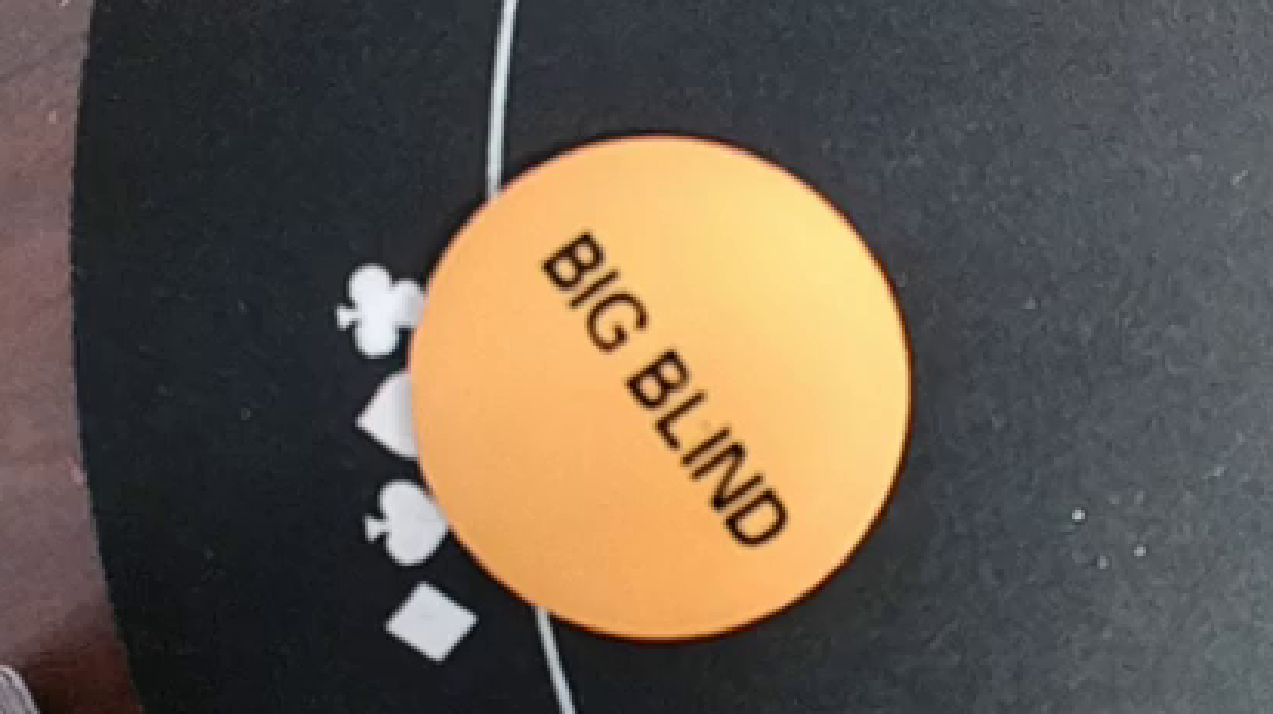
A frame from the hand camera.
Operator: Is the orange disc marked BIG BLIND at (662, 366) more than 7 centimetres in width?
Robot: No
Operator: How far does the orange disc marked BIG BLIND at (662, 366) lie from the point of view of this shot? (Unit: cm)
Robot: Approx. 9.8 centimetres
